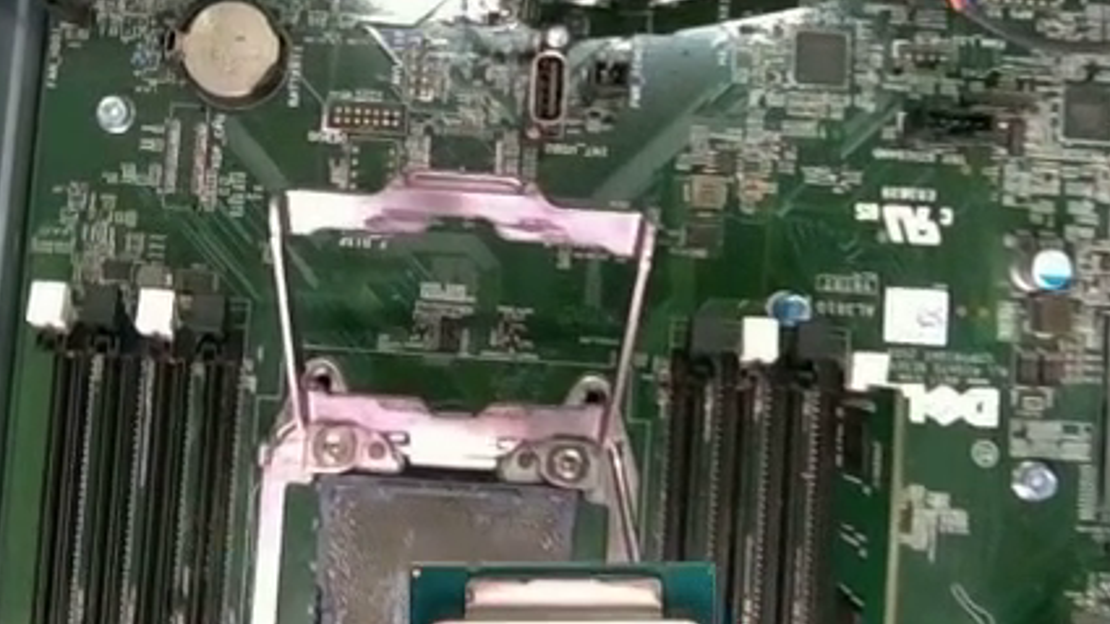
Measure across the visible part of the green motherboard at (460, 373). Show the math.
Real size ≈ 22.5 cm
Opposite edges: (16, 373), (1106, 373)
Size in the image = 1106 − 16 = 1090 px
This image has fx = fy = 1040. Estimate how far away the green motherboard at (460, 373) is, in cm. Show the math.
Depth = focal length × real size / size in the image = 1040 × 22.5 / 1090 = 21.5 cm
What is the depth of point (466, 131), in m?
0.22
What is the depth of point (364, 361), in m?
0.21
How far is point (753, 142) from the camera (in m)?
0.22
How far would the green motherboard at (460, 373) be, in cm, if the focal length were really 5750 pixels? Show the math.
Depth = focal length × real size / size in the image = 5750 × 22.5 / 1090 = 118.7 cm
